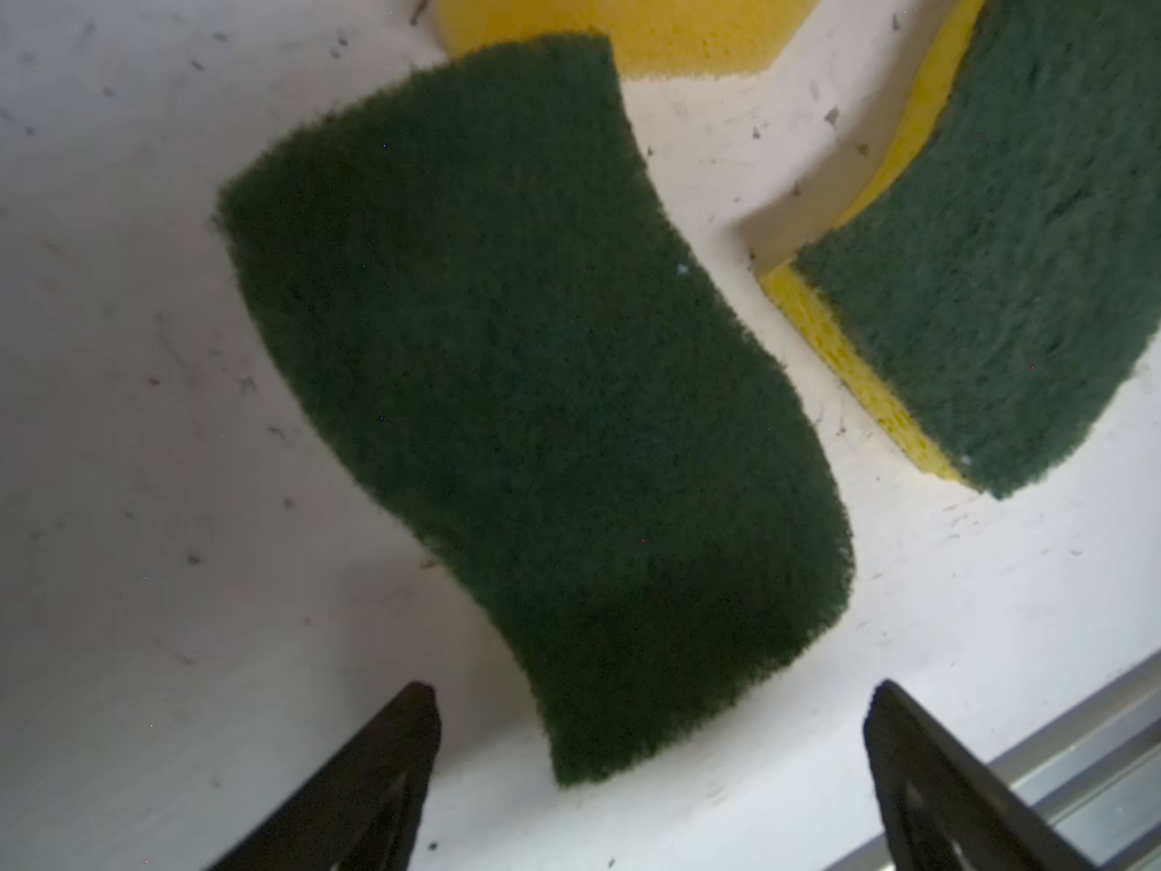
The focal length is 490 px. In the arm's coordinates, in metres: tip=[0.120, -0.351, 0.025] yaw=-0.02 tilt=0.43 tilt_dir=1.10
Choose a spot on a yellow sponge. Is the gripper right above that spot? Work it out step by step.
Yellow sponge: pixel (673, 38)
Going straight down, the gripper lands at: (644, 707)
Offset right in the image ≈ 0.008 m
Offset up in the image ≈ 0.119 m
Image right, in the arm's axes = (cos(yaw), sin(yaw)) = (cos(-0.02), sin(-0.02)) = (1.000, -0.020)
Image up, in the arm's axes = (-sin(yaw), cos(yaw)) = (0.020, 1.000)
Move = offset right · image right + offset up · image up = 0.008 · (1.000, -0.020) + 0.119 · (0.020, 1.000) = (0.010, 0.119) m
Target = tip + move = (0.120, -0.351) + (0.010, 0.119) = (0.130, -0.232) m
Length of the move = √(0.010² + 0.119²) = 0.119 m
Lined up (within 0.02 m)? 0.119 ≥ 0.02, so no
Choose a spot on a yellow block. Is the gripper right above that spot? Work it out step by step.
Yellow block: pixel (789, 288)
Going straight down, the gripper lands at: (644, 707)
Offset right in the image ≈ 0.031 m
Offset up in the image ≈ 0.077 m
Image right, in the arm's axes = (cos(yaw), sin(yaw)) = (cos(-0.02), sin(-0.02)) = (1.000, -0.020)
Image up, in the arm's axes = (-sin(yaw), cos(yaw)) = (0.020, 1.000)
Move = offset right · image right + offset up · image up = 0.031 · (1.000, -0.020) + 0.077 · (0.020, 1.000) = (0.033, 0.076) m
Target = tip + move = (0.120, -0.351) + (0.033, 0.076) = (0.153, -0.275) m
Length of the move = √(0.033² + 0.076²) = 0.083 m
Lined up (within 0.02 m)? 0.083 ≥ 0.02, so no
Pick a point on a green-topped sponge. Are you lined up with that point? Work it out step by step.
Green-topped sponge: pixel (527, 373)
Going straight down, the gripper lands at: (644, 707)
Offset right in the image ≈ -0.020 m
Offset up in the image ≈ 0.060 m
Image right, in the arm's axes = (cos(yaw), sin(yaw)) = (cos(-0.02), sin(-0.02)) = (1.000, -0.020)
Image up, in the arm's axes = (-sin(yaw), cos(yaw)) = (0.020, 1.000)
Move = offset right · image right + offset up · image up = -0.020 · (1.000, -0.020) + 0.060 · (0.020, 1.000) = (-0.019, 0.060) m
Target = tip + move = (0.120, -0.351) + (-0.019, 0.060) = (0.101, -0.291) m
Length of the move = √((-0.019)² + 0.060²) = 0.063 m
Lined up (within 0.02 m)? 0.063 ≥ 0.02, so no
